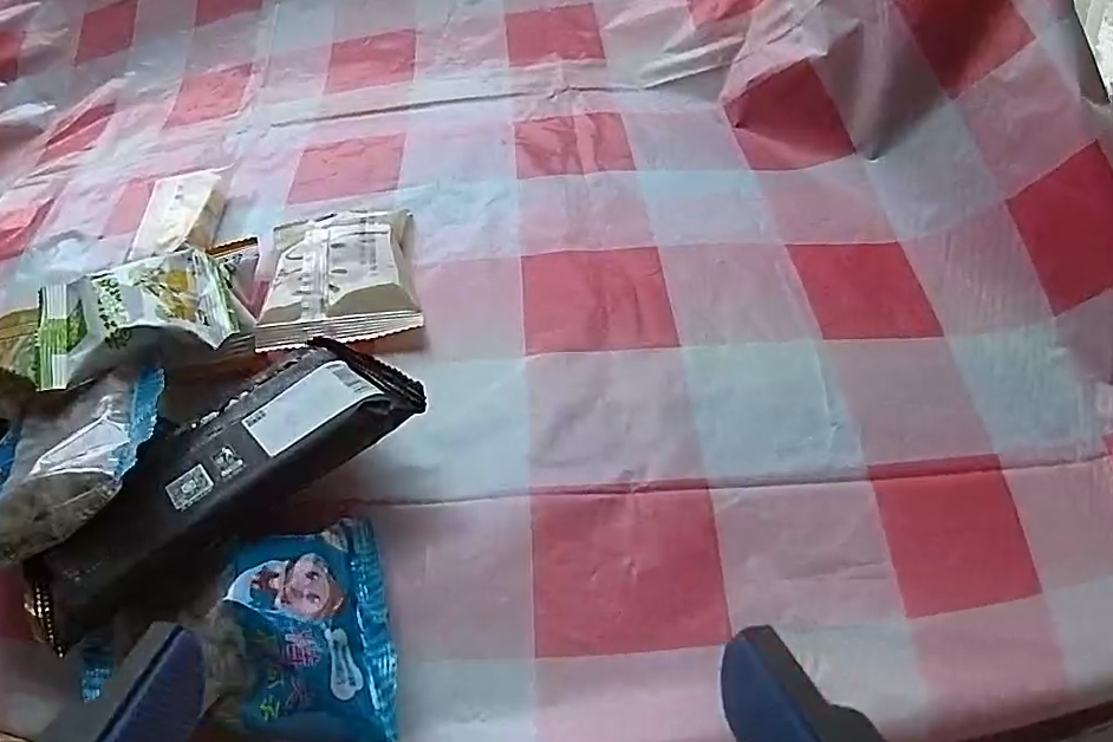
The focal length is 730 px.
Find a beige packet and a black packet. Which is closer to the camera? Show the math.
Beige packet: at (337, 271), depth ≈ 28.0 cm
Black packet: at (206, 483), depth ≈ 19.8 cm
Comparison: 19.8 < 28.0
Closer: black packet
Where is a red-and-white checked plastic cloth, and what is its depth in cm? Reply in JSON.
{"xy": [804, 324], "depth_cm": 25.2}
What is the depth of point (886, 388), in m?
0.230
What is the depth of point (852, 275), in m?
0.263
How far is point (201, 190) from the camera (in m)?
0.331
